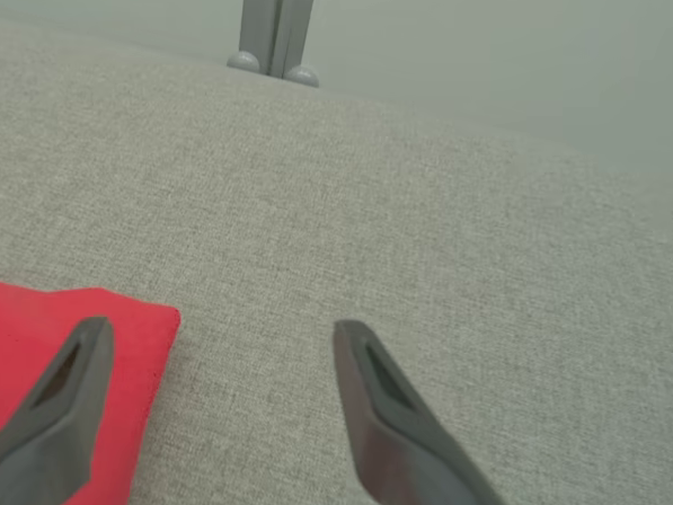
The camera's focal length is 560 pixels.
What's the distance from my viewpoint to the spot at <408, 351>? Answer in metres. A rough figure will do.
0.22

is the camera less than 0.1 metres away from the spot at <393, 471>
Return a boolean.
true

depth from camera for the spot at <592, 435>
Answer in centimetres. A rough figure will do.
22

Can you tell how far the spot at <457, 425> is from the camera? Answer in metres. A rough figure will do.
0.21

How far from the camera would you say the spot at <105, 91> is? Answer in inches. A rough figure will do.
12

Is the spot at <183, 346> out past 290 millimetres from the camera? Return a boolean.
false

